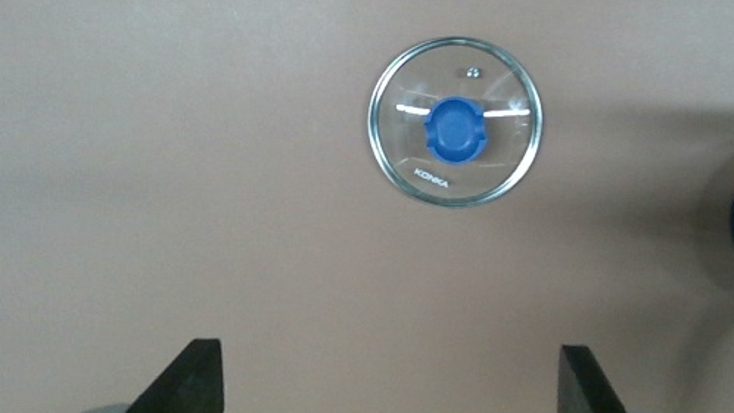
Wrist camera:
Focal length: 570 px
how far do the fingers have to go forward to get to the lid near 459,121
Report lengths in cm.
It's 36.6 centimetres.
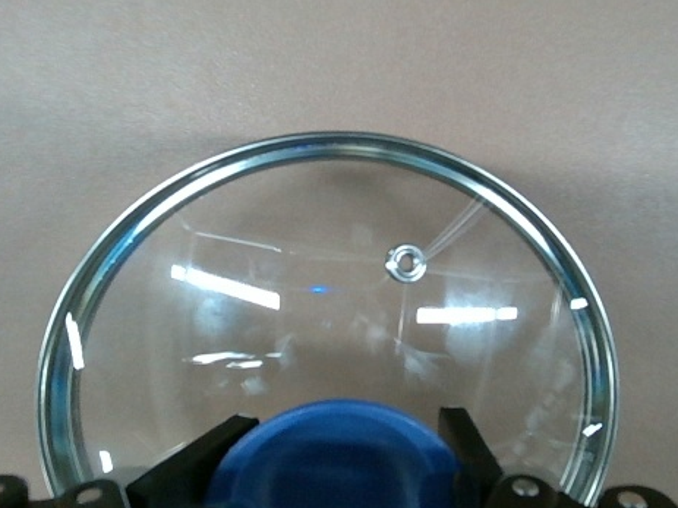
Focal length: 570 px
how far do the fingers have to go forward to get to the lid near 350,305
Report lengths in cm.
It's 6.2 centimetres.
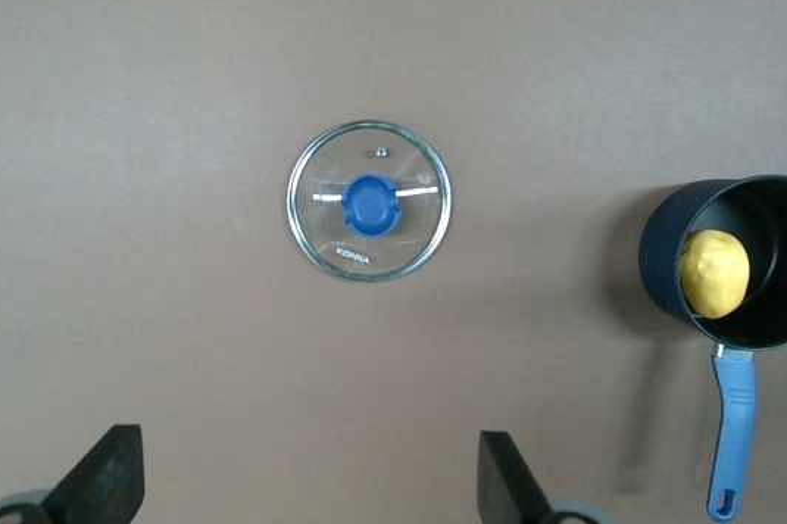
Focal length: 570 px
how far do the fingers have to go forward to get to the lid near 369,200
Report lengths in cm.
It's 39.8 centimetres.
